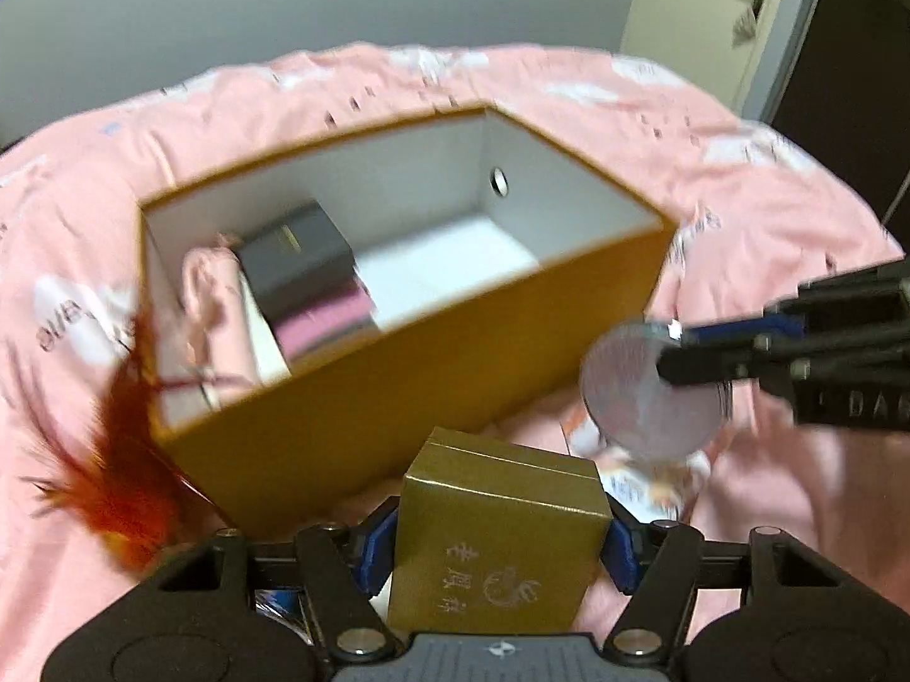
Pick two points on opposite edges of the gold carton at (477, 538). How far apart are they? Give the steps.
Physical size ≈ 5.5 cm
Edge pixels: (397, 529), (601, 552)
Apparent size = √((601 - 397)² + (552 - 529)²) = 205 px
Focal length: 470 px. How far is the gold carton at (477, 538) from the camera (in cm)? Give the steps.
Distance from the camera = focal length × physical size / apparent size = 470 × 5.5 / 205 = 12.6 cm
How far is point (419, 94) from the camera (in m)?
0.505
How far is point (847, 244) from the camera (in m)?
0.333
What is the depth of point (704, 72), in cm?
173.5
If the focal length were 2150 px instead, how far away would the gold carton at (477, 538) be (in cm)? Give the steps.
Distance from the camera = focal length × physical size / apparent size = 2150 × 5.5 / 205 = 57.7 cm
